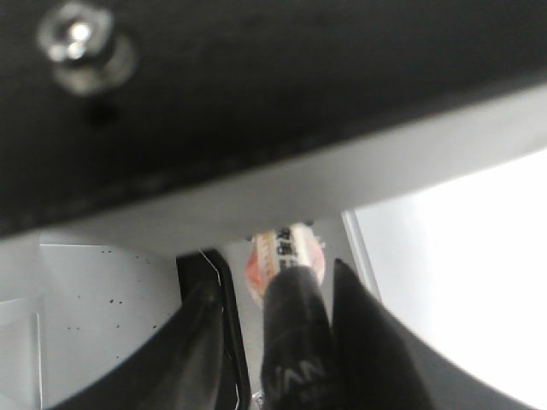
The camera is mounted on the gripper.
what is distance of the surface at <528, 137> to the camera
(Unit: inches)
Approximately 3.4 in.
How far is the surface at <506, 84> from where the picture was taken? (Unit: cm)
Approximately 6.1 cm.
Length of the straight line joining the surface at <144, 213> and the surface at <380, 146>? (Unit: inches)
Approximately 1.6 in.
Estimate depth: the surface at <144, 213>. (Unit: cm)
Approximately 7.0 cm.
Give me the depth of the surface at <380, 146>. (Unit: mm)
Approximately 57 mm.
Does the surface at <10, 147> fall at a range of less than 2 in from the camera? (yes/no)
No.
